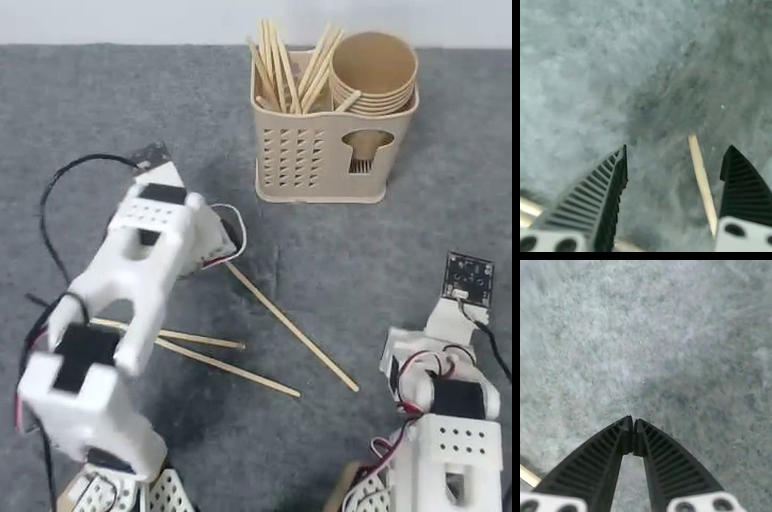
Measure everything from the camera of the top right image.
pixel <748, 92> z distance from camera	120 mm
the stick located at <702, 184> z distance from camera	140 mm
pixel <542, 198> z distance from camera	137 mm
